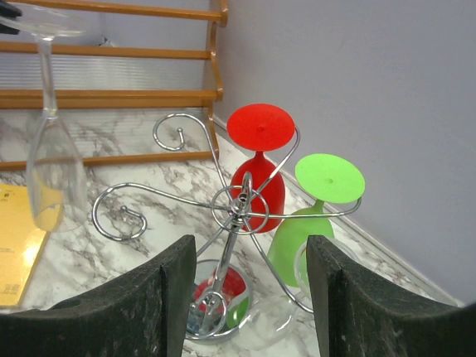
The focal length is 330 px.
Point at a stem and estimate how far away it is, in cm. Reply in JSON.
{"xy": [43, 41], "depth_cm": 25.8}
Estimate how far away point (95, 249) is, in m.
0.58
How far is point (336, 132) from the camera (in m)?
0.64
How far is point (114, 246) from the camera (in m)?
0.59
